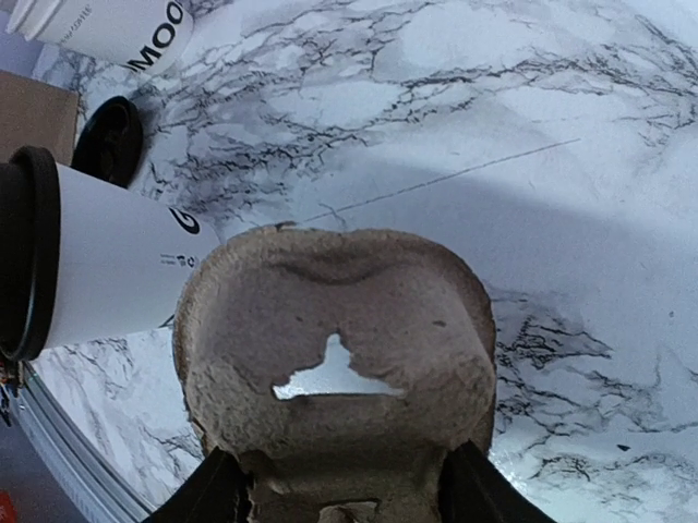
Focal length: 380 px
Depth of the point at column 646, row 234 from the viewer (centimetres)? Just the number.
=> 11.4
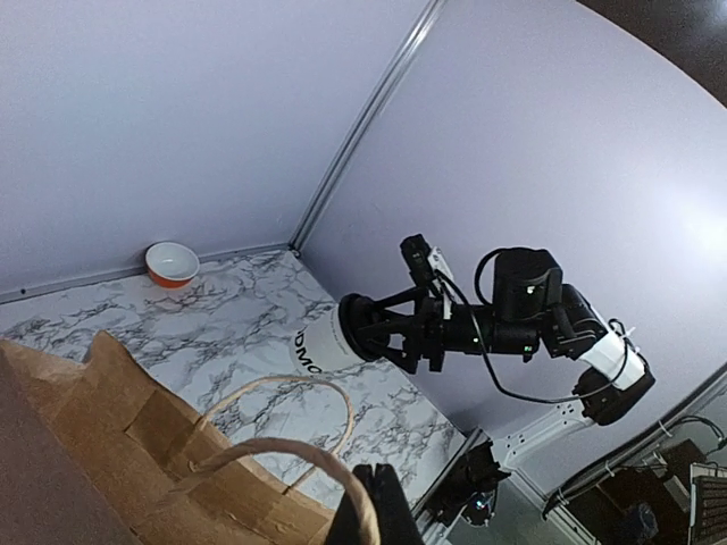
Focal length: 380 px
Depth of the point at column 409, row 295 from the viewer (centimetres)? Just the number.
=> 48.4
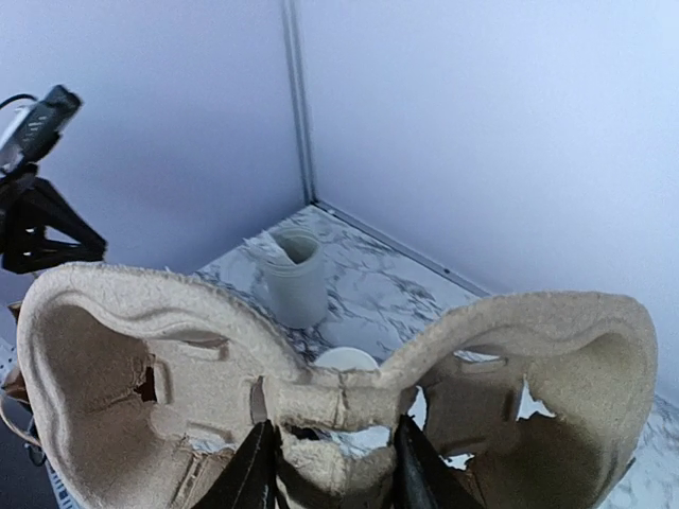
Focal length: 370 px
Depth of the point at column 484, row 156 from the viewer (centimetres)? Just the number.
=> 56.4
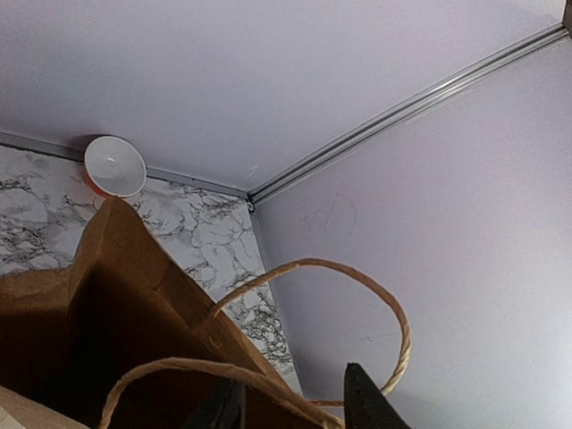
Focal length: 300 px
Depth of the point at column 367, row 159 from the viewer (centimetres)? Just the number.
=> 69.2
